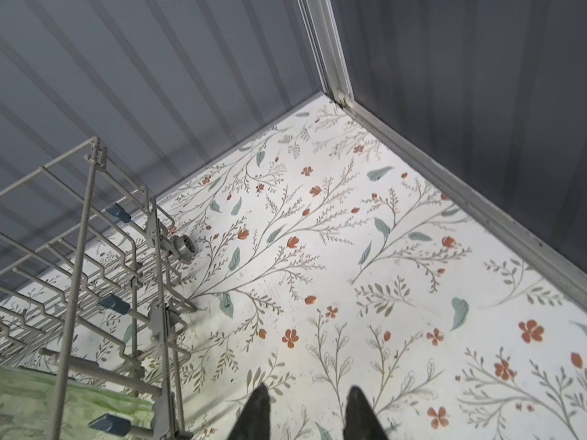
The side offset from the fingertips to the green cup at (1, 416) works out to 7.6 in to the left.
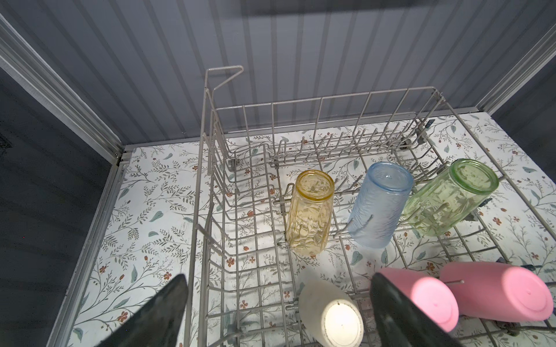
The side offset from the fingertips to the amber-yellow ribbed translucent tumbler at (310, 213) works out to 2.0 in to the right.
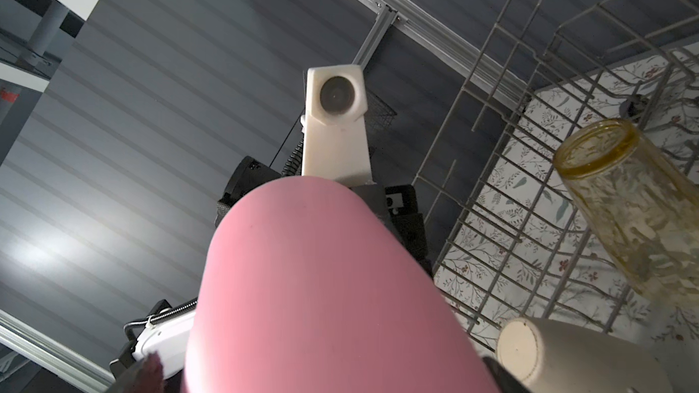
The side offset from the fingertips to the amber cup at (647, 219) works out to 9.8 in to the right.
